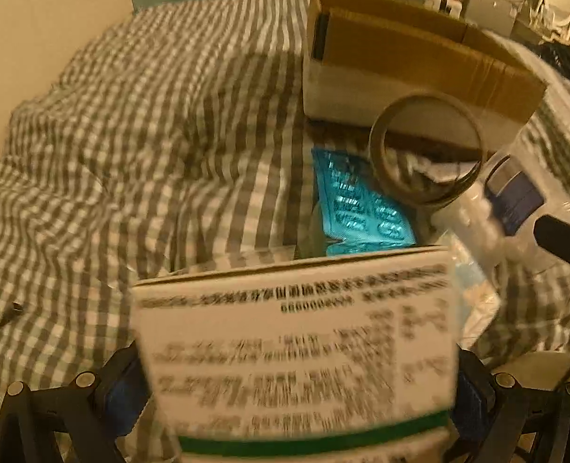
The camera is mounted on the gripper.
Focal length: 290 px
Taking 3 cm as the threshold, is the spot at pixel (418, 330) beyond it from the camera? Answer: yes
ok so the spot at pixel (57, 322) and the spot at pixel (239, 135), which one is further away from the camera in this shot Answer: spot at pixel (239, 135)
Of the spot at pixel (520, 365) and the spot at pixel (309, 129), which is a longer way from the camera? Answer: spot at pixel (309, 129)
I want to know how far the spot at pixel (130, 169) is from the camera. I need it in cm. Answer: 26.4
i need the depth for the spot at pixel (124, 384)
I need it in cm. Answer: 6.6
